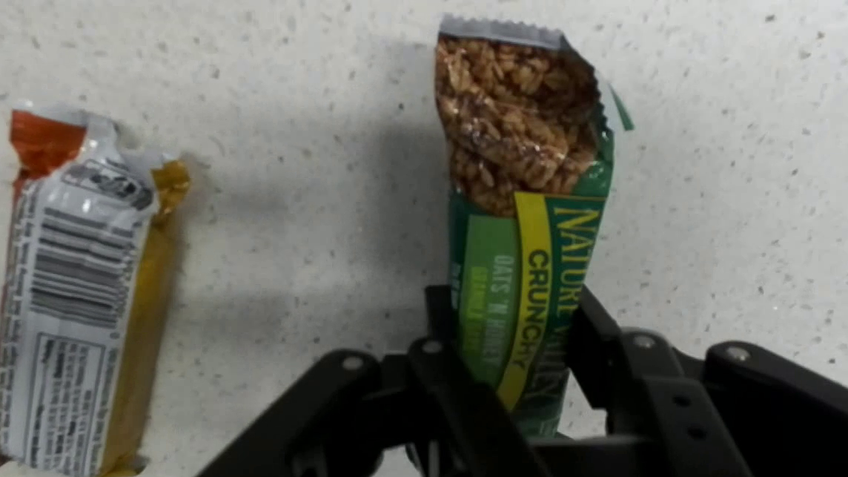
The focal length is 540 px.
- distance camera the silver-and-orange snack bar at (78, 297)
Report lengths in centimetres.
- 15.3 cm.
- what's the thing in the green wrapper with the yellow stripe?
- It's a Nature Valley Oats 'N Honey crunchy granola bar.
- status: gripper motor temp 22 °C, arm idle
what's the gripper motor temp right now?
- The gripper motor temperature is 22 °C.
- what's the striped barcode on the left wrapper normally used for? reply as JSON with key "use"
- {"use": "scanning to identify the product at checkout"}
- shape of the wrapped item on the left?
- long and roughly rectangular
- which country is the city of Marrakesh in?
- Morocco
